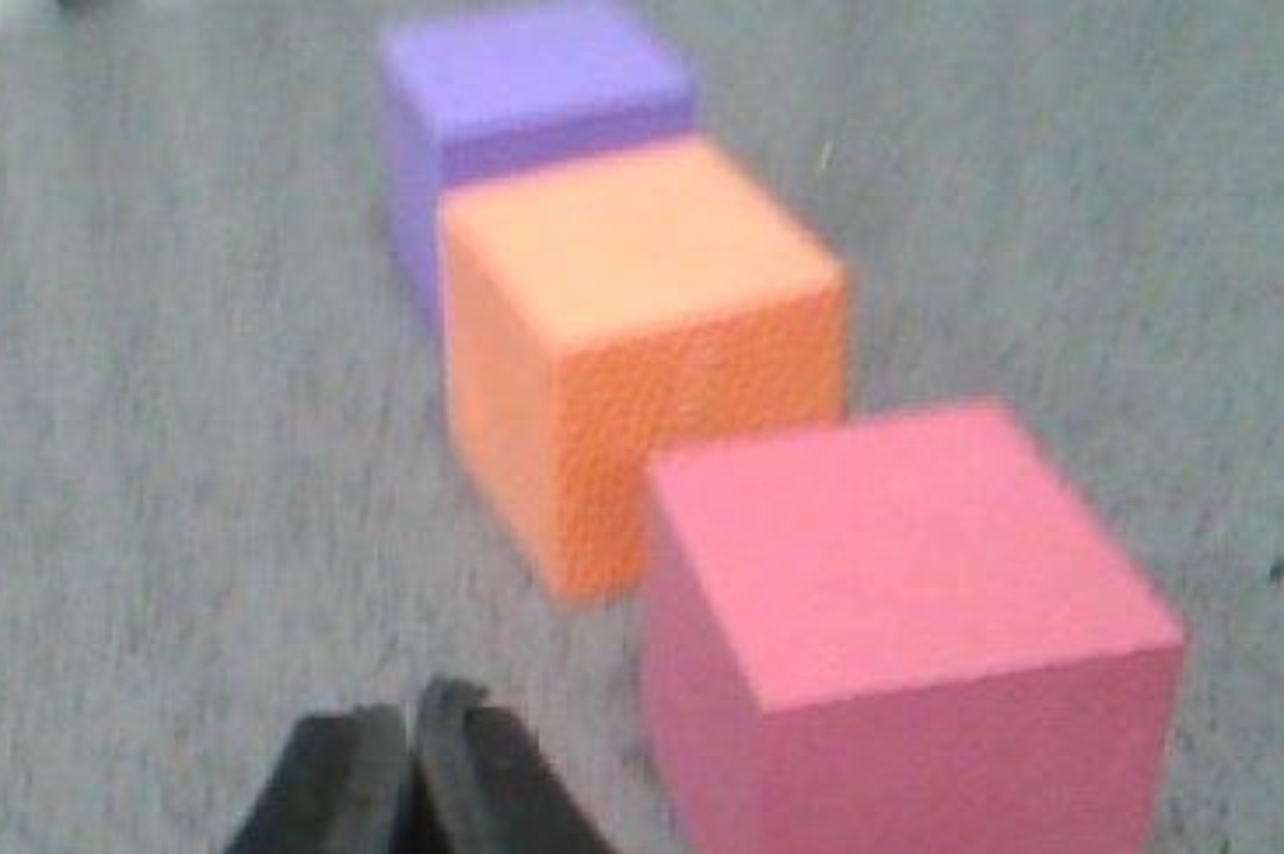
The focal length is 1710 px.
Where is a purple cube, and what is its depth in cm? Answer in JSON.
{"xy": [526, 103], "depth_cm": 38.7}
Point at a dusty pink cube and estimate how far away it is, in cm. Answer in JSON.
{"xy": [911, 687], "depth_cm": 22.9}
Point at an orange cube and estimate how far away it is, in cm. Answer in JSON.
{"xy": [638, 348], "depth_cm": 30.7}
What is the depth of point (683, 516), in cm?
26.2
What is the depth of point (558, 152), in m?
0.387
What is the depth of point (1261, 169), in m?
0.457
